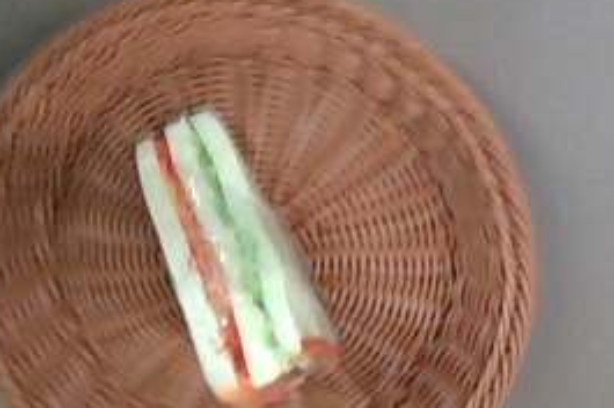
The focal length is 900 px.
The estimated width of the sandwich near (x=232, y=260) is 6 centimeters.
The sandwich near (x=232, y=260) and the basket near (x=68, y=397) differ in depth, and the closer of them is the sandwich.
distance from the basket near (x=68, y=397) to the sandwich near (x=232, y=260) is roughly 16 centimeters
